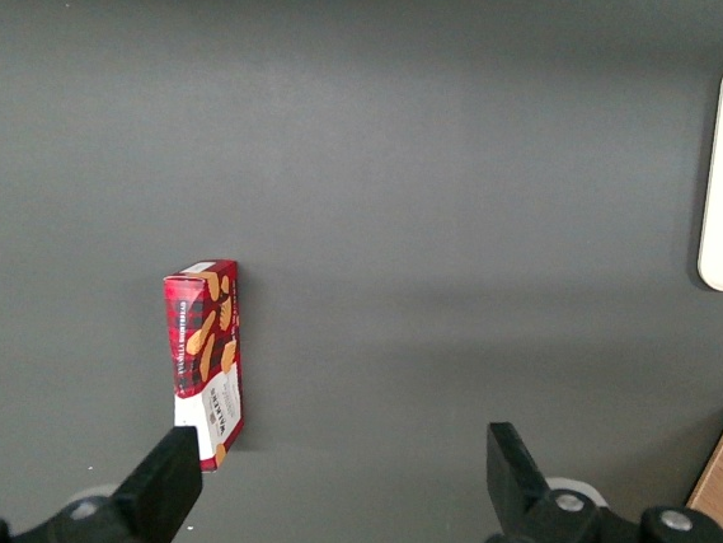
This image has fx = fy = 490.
I'm trying to figure out if pixel (619, 402) or pixel (28, 536) is closer to the camera. Which?
[A] pixel (28, 536) [B] pixel (619, 402)

A

What's the camera depth reading for pixel (449, 94)?
[A] 1684 millimetres [B] 931 millimetres [C] 514 millimetres

C

How far apart are pixel (28, 536) and pixel (619, 402) in real space, point to point?
[A] 1114 millimetres [B] 603 millimetres

B

What's the camera's distance to pixel (611, 84)?
[A] 737 millimetres [B] 509 millimetres

B

How far into the scene is pixel (590, 40), counting from the camera?
[A] 501 millimetres [B] 2424 millimetres [C] 1102 millimetres [D] 5330 millimetres

A

